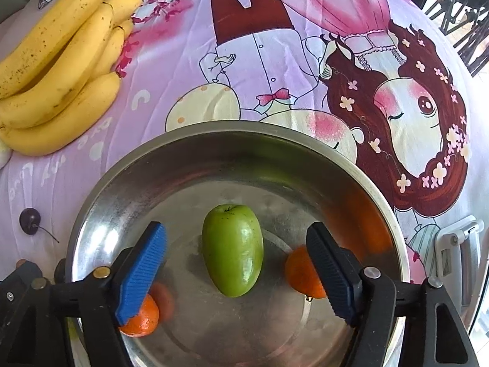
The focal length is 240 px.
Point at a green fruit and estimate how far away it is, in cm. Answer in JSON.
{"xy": [233, 245], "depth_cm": 12.4}
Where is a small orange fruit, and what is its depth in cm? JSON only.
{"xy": [301, 276], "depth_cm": 12.0}
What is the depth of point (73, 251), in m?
0.134
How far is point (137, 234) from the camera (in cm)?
16.3
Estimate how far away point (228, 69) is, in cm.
19.6
